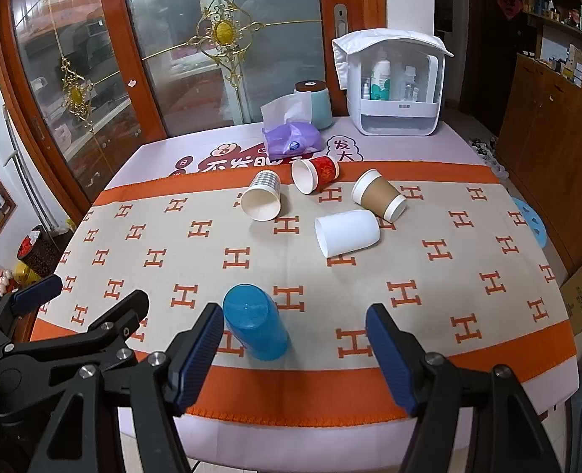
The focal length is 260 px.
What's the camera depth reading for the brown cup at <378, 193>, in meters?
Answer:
approx. 0.426 metres
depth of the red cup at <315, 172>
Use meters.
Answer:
approx. 0.480 metres
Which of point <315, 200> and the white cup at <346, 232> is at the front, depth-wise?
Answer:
the white cup at <346, 232>
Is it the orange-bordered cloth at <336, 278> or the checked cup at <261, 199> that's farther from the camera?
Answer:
the checked cup
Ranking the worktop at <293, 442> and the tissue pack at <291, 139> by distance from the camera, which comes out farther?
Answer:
the tissue pack
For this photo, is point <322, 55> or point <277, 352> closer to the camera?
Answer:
point <277, 352>
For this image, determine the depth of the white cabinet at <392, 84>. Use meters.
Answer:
approx. 0.563 metres
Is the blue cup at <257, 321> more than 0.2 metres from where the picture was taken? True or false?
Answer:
true
